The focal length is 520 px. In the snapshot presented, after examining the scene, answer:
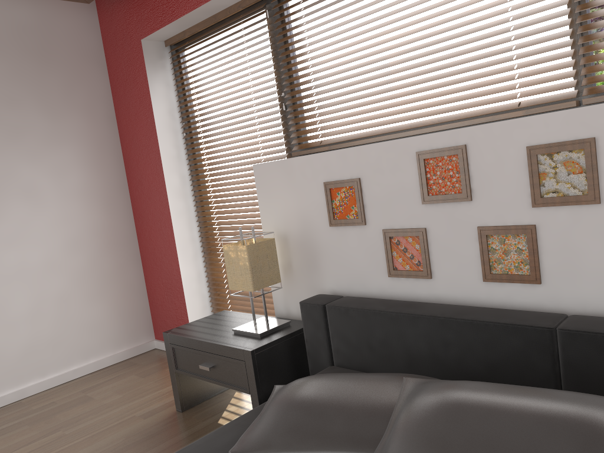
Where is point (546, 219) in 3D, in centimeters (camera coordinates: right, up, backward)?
(79, 2, -170)

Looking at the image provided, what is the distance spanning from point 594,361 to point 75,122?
3282mm

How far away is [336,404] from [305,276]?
3.34 ft

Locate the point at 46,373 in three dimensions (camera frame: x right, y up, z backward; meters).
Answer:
(-1.63, -0.94, -3.33)

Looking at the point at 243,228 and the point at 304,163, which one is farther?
the point at 243,228

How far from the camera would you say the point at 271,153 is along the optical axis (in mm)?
2924

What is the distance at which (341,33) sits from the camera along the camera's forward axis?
246 centimetres

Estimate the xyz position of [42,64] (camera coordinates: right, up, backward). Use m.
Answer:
(-1.67, 1.04, -3.37)

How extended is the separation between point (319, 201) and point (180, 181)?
4.75 ft

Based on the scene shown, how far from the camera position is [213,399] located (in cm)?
280

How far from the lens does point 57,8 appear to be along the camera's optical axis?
3446 mm

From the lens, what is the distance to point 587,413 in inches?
43.2

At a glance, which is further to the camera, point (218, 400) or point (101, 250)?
point (101, 250)

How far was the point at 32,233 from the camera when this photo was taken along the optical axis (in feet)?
10.8

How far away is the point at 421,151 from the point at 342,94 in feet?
2.35

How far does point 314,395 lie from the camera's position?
160cm

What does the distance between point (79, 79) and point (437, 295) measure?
2.83 m

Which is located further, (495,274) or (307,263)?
(307,263)

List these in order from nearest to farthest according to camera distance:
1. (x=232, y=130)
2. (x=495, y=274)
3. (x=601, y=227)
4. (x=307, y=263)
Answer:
1. (x=601, y=227)
2. (x=495, y=274)
3. (x=307, y=263)
4. (x=232, y=130)

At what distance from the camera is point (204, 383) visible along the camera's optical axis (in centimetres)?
278

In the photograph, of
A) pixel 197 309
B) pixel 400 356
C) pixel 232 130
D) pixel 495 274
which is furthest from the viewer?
pixel 197 309

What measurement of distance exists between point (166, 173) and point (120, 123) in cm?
60

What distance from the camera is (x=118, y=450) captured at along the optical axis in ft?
7.81
